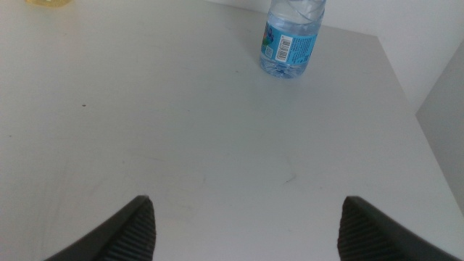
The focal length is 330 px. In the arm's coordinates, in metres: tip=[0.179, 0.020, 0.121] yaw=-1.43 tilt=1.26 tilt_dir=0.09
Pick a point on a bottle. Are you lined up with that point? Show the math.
Bottle: at (295, 15)
Where the gripper would land, going straight down: below the image
Error right in the image ≈ 0.067 m
Error up in the image ≈ 0.304 m
Image right, in the arm's axes = (cos(yaw), sin(yaw)) = (cos(-1.43), sin(-1.43)) = (0.140, -0.990)
Image up, in the arm's axes = (-sin(yaw), cos(yaw)) = (0.990, 0.140)
Move = error right × image right + error up × image up = 0.067 × (0.140, -0.990) + 0.304 × (0.990, 0.140) = (0.310, -0.024) m
Goal = tip + move = (0.179, 0.020) + (0.310, -0.024) = (0.489, -0.004) m
Distance to move = √(0.310² + (-0.024)²) = 0.311 m
Lined up (within 0.02 m)? 0.311 ≥ 0.02, so no
